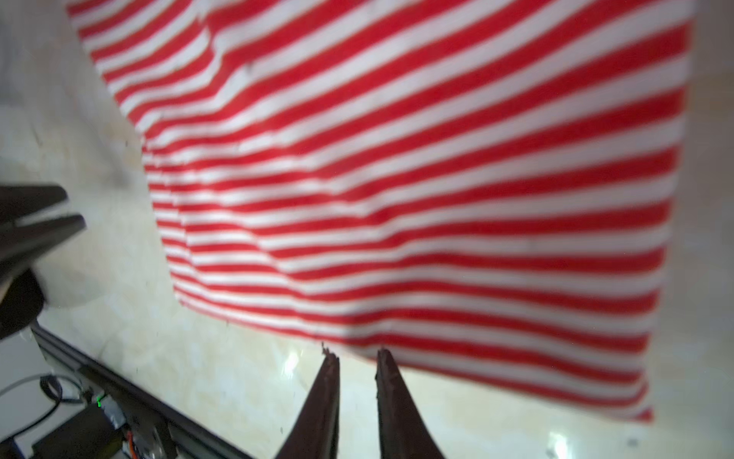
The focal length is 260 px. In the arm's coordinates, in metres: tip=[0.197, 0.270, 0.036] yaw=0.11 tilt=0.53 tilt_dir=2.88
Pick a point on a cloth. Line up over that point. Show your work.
Cloth: at (411, 166)
Going straight down, the gripper lands at: (379, 328)
Offset right in the picture ≈ 0.012 m
Offset up in the picture ≈ 0.066 m
Picture right, in the arm's axes = (cos(yaw), sin(yaw)) = (cos(0.11), sin(0.11)) = (0.994, 0.110)
Picture up, in the arm's axes = (-sin(yaw), cos(yaw)) = (-0.110, 0.994)
Move = offset right × picture right + offset up × picture up = 0.012 × (0.994, 0.110) + 0.066 × (-0.110, 0.994) = (0.005, 0.067) m
Goal = tip + move = (0.197, 0.270) + (0.005, 0.067) = (0.202, 0.337) m
Length of the move = √(0.005² + 0.067²) = 0.067 m
Lined up before the move (within 0.02 m)? 0.067 ≥ 0.02, so no
